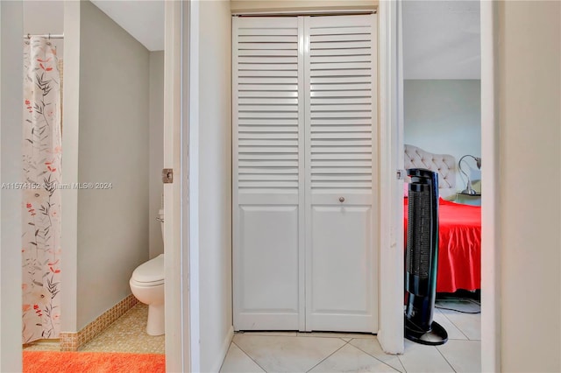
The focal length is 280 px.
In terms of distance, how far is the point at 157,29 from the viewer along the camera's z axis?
217 centimetres

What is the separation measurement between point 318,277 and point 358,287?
0.27 metres

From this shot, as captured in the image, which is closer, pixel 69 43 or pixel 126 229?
pixel 69 43

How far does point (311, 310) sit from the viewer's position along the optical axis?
1.89 m

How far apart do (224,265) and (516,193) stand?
4.94 feet

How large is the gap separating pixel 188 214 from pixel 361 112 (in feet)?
4.33

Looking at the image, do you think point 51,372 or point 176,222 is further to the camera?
point 51,372

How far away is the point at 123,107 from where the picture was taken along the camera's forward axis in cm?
219

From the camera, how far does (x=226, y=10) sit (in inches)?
70.4

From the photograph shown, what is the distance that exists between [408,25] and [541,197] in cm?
260

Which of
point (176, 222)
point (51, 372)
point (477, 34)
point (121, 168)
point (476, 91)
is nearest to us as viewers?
point (176, 222)

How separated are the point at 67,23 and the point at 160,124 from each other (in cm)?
95

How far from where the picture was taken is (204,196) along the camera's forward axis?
1.37m

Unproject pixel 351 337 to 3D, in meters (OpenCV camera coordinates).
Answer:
(0.47, 1.00, 1.83)

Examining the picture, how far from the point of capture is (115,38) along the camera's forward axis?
208 cm

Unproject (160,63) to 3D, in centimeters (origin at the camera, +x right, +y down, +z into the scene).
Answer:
(-109, -112, 251)

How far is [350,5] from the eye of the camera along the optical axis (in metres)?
1.81

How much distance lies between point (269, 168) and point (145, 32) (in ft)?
5.06

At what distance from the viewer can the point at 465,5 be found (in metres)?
2.26

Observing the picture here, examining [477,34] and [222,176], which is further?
[477,34]

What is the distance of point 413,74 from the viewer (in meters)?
3.86

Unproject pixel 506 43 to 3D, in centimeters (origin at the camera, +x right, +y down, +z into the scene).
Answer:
(53, -34, 66)

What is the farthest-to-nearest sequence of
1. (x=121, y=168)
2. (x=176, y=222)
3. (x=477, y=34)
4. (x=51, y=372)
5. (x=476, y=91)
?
(x=476, y=91) → (x=477, y=34) → (x=121, y=168) → (x=51, y=372) → (x=176, y=222)
